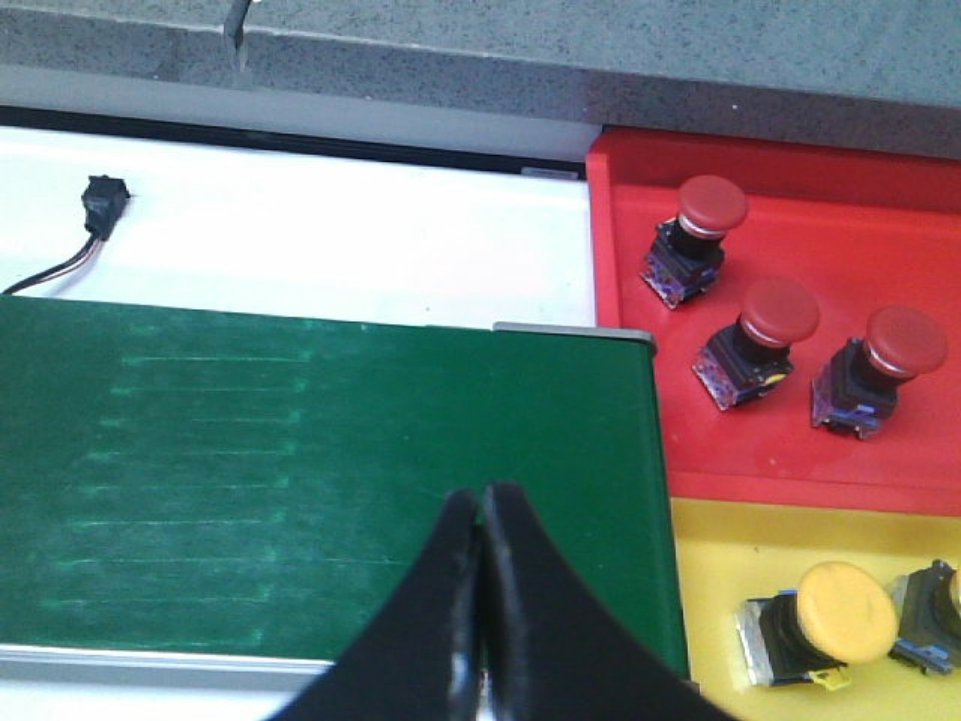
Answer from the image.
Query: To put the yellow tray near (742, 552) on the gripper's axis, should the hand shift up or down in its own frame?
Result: Move down.
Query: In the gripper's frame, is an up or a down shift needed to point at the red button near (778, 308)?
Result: Move down.
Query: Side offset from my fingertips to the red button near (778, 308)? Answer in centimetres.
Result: About 14.1 centimetres to the right.
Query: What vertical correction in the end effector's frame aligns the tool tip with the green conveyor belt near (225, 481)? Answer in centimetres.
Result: Move the gripper 8.6 centimetres down.
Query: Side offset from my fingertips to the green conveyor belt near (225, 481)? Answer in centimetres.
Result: About 10.5 centimetres to the left.
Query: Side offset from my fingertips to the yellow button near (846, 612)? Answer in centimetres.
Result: About 13.6 centimetres to the right.
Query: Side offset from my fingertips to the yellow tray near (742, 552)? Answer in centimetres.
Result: About 12.8 centimetres to the right.
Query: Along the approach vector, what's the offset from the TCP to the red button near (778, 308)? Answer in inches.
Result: It's 9.6 inches.
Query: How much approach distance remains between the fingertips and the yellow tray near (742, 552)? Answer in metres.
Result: 0.214 metres.
